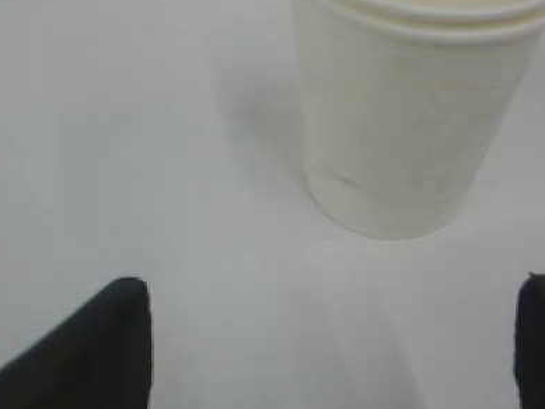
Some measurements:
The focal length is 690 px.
How far does the cup at (421, 44) lie from the point of view of this shot? -> 14.5 cm
Determine whether the gripper is lined up with the cup at (421, 44) to a tolerance of 2.2 cm. (Y/N) -> N
